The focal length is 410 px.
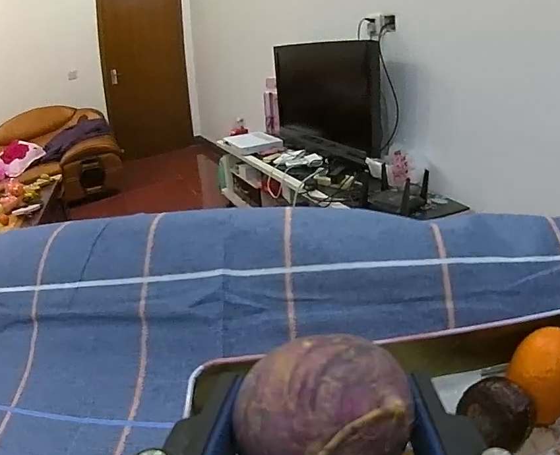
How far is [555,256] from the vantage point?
212mm

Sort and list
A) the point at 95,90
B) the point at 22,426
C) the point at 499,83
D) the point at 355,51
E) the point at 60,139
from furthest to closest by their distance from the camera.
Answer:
the point at 95,90 > the point at 60,139 > the point at 355,51 > the point at 499,83 > the point at 22,426

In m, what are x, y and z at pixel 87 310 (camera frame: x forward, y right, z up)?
(0.236, -0.125, -0.049)

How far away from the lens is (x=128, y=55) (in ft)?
12.298

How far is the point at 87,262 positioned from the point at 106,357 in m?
0.068

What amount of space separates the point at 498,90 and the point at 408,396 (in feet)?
4.032

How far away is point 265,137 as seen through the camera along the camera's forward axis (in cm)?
214.8

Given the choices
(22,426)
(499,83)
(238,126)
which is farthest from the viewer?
(238,126)

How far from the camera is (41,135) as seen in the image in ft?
10.470

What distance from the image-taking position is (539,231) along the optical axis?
22.5 centimetres

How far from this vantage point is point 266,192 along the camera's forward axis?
193.8cm

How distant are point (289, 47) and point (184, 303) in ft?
5.980

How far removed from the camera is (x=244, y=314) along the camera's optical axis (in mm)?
222

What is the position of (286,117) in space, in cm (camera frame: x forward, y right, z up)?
(201.0, 2.6, 56.3)

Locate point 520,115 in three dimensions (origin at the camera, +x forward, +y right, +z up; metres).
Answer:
(0.994, 0.679, 0.348)

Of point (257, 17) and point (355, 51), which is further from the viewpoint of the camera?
point (257, 17)

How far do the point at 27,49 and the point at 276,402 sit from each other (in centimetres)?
444.9

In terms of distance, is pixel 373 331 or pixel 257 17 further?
pixel 257 17

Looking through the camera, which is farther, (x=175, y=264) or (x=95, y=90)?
(x=95, y=90)

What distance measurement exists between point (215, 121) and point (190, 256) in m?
3.691

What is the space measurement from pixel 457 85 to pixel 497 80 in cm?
16.3

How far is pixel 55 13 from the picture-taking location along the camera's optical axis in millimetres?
3210

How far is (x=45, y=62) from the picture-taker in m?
3.336
